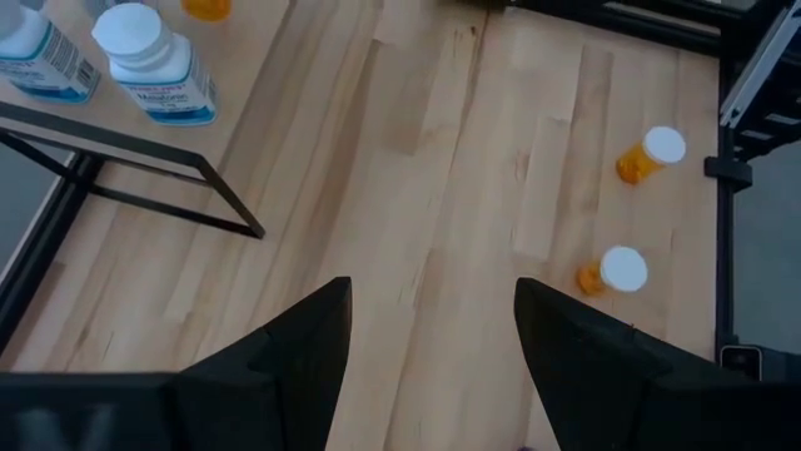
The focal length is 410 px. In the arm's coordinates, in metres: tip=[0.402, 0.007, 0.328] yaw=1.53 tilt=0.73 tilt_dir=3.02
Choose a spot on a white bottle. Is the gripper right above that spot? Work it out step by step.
White bottle: at (159, 73)
Where the gripper would land: (391, 367)
Gap right in the image ≈ -0.162 m
Gap up in the image ≈ 0.169 m
Image right, in the arm's axes = (cos(yaw), sin(yaw)) = (cos(1.53), sin(1.53)) = (0.041, 0.999)
Image up, in the arm's axes = (-sin(yaw), cos(yaw)) = (-0.999, 0.041)
Move = gap right × image right + gap up × image up = -0.162 × (0.041, 0.999) + 0.169 × (-0.999, 0.041) = (-0.175, -0.155) m
Goal = tip + move = (0.402, 0.007) + (-0.175, -0.155) = (0.227, -0.148) m
Distance to move = √((-0.175)² + (-0.155)²) = 0.234 m
Lined up (within 0.02 m)? 0.234 ≥ 0.02, so no
